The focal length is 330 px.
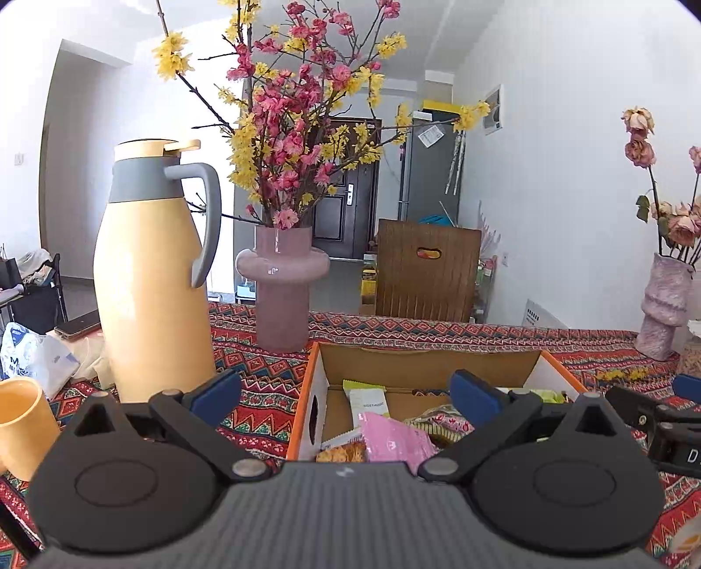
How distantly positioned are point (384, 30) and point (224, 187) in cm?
214.4

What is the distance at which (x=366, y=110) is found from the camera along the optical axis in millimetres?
4055

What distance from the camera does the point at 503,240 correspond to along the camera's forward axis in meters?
1.88

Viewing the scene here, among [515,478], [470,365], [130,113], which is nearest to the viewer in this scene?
[515,478]

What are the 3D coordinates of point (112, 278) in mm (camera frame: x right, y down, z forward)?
(-232, -13, 265)

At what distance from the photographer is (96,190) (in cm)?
254.1

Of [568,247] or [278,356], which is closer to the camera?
[278,356]

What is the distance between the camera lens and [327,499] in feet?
0.16

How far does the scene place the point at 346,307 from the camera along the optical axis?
9.945 feet

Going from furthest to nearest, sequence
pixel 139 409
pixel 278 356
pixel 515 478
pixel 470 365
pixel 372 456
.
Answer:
pixel 278 356 → pixel 470 365 → pixel 372 456 → pixel 139 409 → pixel 515 478

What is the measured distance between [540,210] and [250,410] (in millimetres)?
1605

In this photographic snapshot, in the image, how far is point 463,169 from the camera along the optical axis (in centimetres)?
279.1

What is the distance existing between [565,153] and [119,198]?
1575 millimetres

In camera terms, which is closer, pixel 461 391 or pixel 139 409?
pixel 139 409

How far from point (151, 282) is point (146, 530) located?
0.29 m

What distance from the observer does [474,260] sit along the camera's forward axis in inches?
45.49

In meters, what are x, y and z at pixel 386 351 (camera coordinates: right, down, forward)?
(0.050, 0.074, 0.405)

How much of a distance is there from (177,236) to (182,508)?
30.0 cm

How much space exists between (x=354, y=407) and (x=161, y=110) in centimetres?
317.1

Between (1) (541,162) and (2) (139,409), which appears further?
(1) (541,162)

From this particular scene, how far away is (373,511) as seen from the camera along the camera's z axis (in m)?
0.05

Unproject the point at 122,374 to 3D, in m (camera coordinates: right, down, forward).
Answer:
(-0.249, 0.091, 0.295)

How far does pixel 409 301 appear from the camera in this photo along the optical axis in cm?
122.8
